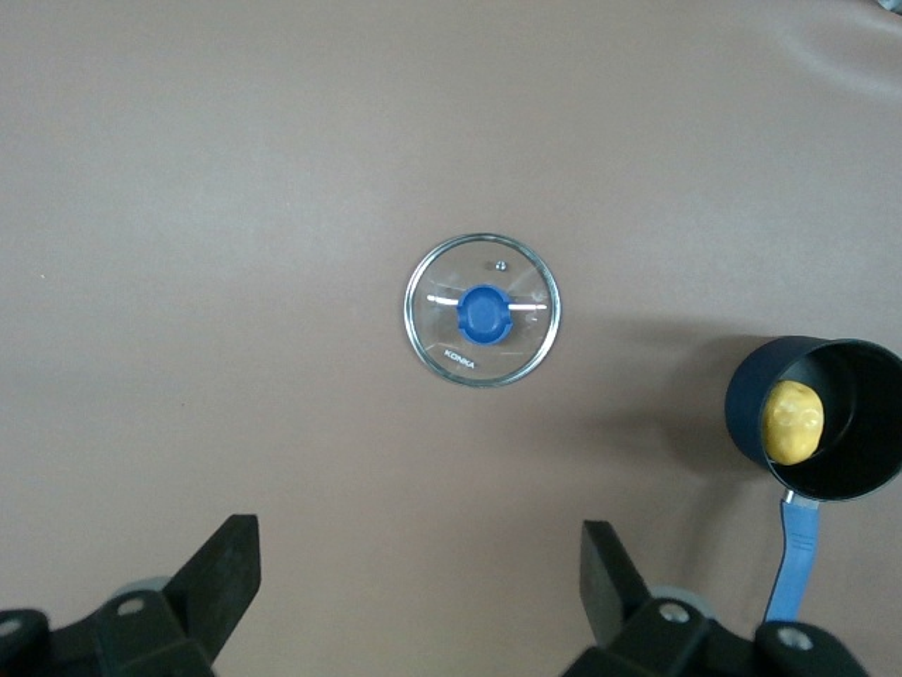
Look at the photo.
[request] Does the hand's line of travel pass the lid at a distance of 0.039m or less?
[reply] no
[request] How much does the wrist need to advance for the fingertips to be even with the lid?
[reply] 0.402m
